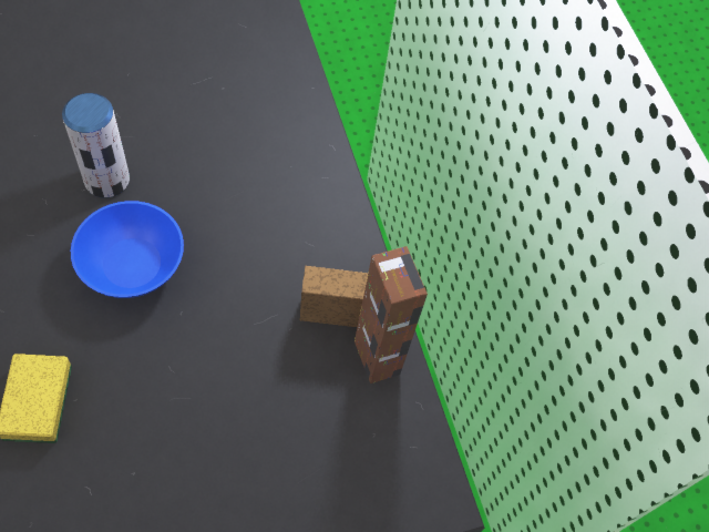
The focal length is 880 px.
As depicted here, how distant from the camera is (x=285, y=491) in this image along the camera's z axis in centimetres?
89.4

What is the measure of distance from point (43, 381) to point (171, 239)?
0.685ft

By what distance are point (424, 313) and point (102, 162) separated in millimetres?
990

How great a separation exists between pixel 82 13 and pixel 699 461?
3.092 ft

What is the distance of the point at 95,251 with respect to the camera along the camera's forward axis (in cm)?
99.6

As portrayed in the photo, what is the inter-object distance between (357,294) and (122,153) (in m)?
0.319

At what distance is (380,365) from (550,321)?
0.402 meters

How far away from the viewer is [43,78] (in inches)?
44.14

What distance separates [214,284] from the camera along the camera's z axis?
1000 mm

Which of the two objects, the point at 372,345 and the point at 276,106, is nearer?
the point at 372,345

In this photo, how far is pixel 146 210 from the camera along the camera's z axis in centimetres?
100.3

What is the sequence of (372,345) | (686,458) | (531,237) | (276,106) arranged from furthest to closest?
(531,237)
(276,106)
(686,458)
(372,345)

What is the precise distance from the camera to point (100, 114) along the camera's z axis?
0.936 meters

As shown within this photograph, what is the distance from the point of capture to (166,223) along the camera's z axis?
1.000 meters

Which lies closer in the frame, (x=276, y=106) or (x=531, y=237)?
(x=276, y=106)

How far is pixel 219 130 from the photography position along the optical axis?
1105 millimetres

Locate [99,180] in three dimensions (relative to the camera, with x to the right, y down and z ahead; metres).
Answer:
(-0.292, -0.098, 1.006)

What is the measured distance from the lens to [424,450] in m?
0.927

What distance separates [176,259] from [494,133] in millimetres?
536

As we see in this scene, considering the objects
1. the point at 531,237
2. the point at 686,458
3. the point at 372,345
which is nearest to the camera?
the point at 372,345

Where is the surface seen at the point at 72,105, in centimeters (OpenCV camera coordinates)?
(-30.1, -17.1, 93.9)

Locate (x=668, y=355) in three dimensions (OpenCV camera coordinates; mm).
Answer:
(338, 96, 949)

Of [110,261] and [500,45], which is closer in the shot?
[110,261]
